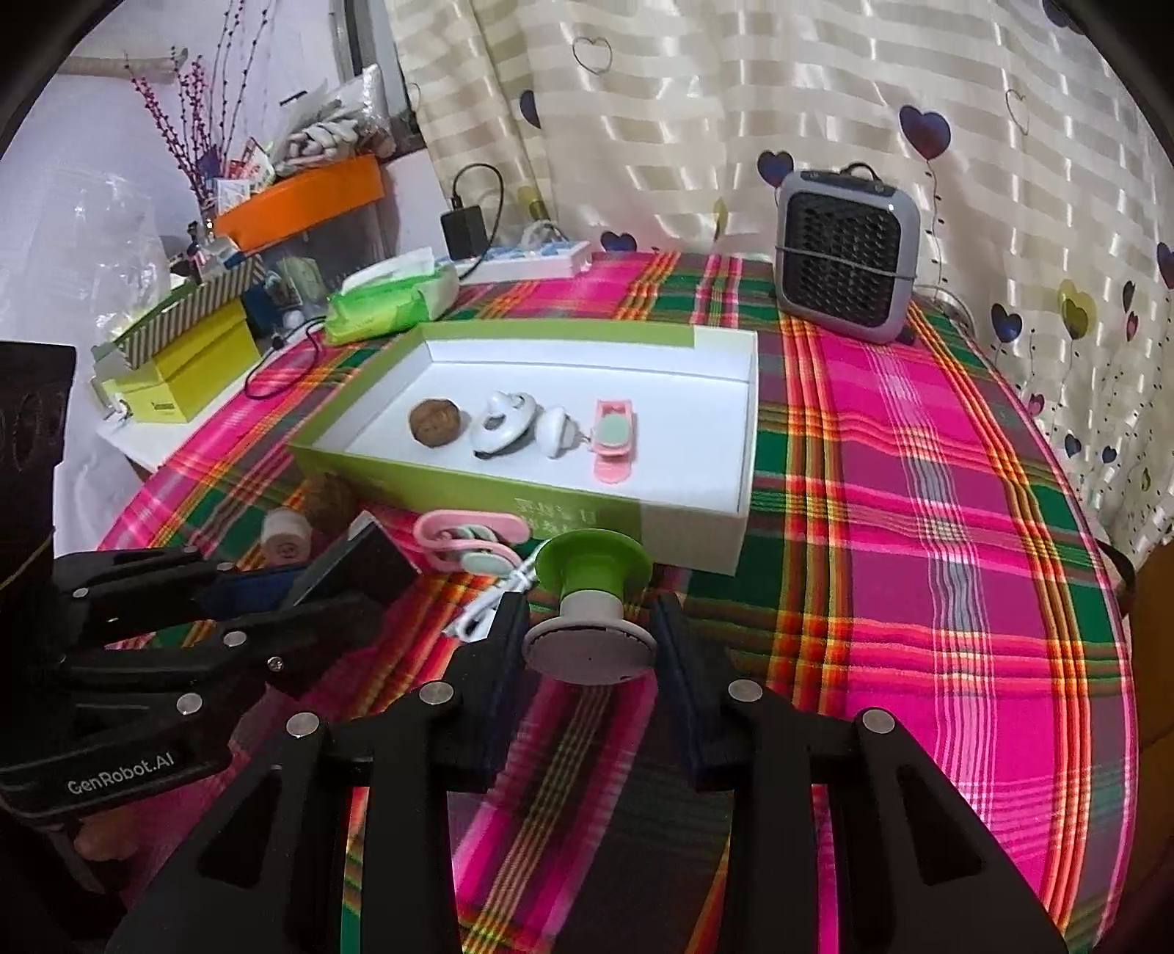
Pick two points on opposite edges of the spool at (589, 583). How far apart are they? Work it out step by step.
Actual span: about 4.2 cm
Opposite edges: (589, 529), (589, 685)
Span in pixels = 685 - 529 = 156 px
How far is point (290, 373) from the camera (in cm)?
38.9
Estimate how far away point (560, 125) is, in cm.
39.2
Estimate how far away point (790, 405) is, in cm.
24.6
